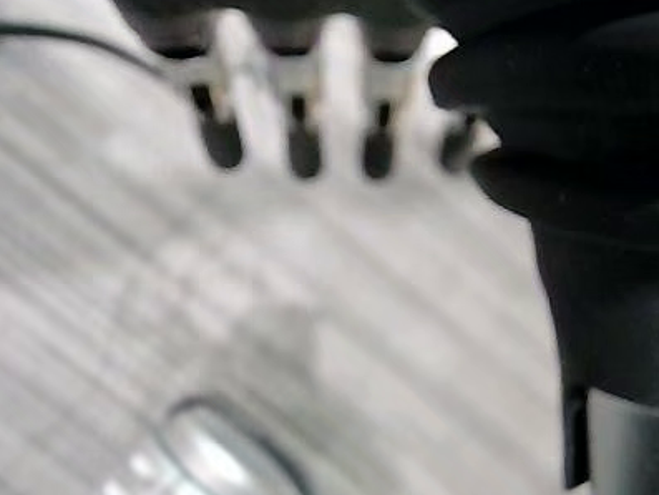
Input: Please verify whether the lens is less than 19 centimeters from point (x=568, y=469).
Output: Yes
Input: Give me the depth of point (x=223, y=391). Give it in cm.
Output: The depth is 55.6 centimeters.
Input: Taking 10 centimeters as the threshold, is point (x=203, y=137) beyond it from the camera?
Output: Yes
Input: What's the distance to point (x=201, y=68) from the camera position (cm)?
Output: Looks like 13.1 centimeters.
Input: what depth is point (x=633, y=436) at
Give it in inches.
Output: That's 2.6 inches.
